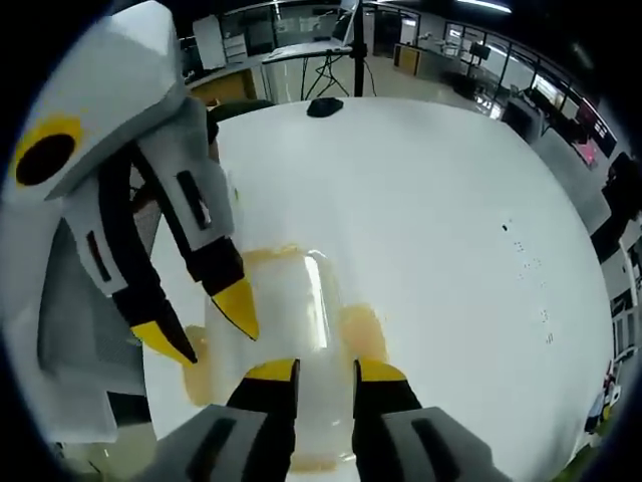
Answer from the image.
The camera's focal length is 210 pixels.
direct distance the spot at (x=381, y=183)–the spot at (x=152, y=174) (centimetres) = 29.9
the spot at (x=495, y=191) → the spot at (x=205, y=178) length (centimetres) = 45.7
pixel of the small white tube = not found
